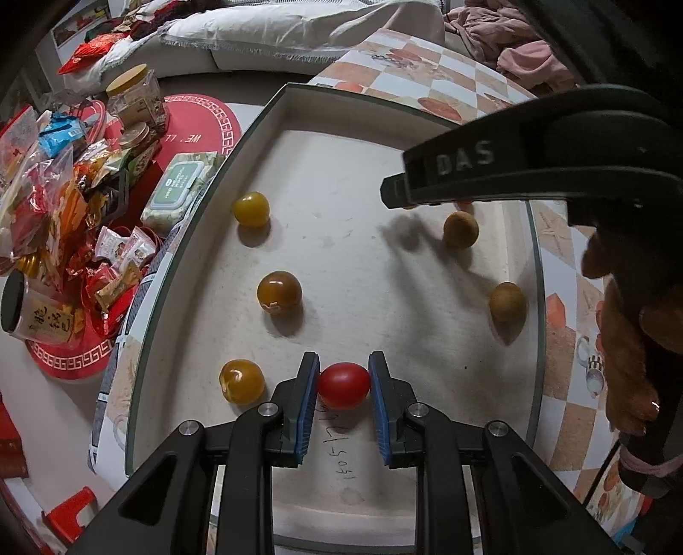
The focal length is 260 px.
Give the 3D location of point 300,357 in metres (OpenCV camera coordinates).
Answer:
(-0.023, 0.035, 0.135)

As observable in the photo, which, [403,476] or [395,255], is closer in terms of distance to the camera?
[403,476]

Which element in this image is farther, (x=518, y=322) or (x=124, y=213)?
(x=124, y=213)

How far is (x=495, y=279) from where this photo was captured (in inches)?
6.58

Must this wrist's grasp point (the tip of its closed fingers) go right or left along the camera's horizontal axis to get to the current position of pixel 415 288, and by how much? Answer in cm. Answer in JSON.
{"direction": "right", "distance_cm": 4.3}

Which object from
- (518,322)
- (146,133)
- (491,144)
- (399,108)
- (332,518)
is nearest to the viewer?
(491,144)

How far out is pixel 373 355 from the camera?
118 millimetres

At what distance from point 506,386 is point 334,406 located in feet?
0.377

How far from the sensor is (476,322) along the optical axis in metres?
0.154

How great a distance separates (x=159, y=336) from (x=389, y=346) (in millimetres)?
123

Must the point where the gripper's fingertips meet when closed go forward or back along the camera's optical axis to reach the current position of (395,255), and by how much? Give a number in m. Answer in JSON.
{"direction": "forward", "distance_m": 0.030}

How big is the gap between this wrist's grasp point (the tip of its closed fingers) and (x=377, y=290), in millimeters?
46

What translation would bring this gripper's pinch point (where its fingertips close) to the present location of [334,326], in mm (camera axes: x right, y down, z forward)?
(-5, -16, 12)

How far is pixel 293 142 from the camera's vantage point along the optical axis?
0.185 m

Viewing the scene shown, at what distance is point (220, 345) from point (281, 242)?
71 mm

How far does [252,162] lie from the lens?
167 millimetres

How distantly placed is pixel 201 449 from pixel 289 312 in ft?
0.301

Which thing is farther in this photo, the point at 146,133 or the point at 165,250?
the point at 146,133

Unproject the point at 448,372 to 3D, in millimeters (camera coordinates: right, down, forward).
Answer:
(61, 48, 142)

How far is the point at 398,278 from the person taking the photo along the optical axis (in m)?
0.156

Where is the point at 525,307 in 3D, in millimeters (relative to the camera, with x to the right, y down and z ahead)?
(118, 10, 142)

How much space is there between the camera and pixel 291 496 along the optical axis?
11.1 centimetres

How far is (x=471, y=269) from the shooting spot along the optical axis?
0.166 metres

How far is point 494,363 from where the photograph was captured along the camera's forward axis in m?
0.147

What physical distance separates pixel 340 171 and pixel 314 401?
0.154m

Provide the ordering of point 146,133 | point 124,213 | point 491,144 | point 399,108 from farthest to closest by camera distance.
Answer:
point 146,133 → point 124,213 → point 399,108 → point 491,144

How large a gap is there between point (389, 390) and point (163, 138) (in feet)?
2.207
